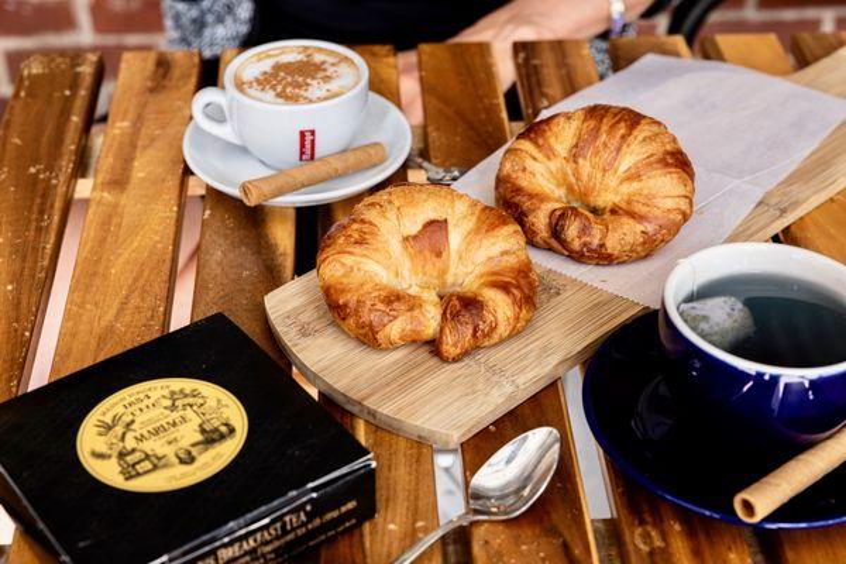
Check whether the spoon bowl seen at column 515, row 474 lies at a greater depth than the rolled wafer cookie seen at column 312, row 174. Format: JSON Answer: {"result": false}
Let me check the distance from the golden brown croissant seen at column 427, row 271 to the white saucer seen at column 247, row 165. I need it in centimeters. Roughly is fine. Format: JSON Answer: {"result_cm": 20}
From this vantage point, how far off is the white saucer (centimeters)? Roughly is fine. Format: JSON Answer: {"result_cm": 108}
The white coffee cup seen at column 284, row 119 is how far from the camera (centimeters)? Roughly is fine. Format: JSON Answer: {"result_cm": 103}
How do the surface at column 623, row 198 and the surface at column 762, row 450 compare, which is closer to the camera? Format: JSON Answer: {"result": "surface at column 762, row 450"}
